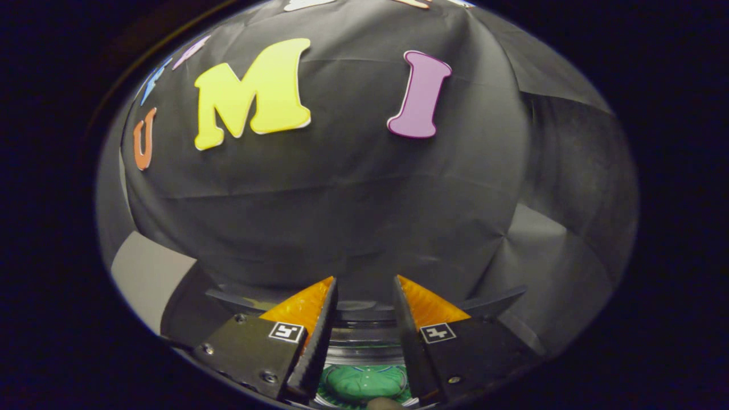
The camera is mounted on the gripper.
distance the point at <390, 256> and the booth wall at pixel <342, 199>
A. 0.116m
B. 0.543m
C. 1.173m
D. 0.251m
D. 0.251m
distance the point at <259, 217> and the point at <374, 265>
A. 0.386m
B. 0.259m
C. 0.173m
A. 0.386m
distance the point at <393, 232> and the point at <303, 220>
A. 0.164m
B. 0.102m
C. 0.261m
C. 0.261m
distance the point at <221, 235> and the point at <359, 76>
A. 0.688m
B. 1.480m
A. 0.688m
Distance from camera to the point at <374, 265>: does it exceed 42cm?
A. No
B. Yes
B. Yes
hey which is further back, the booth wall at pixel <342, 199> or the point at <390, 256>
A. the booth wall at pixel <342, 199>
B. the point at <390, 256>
B. the point at <390, 256>
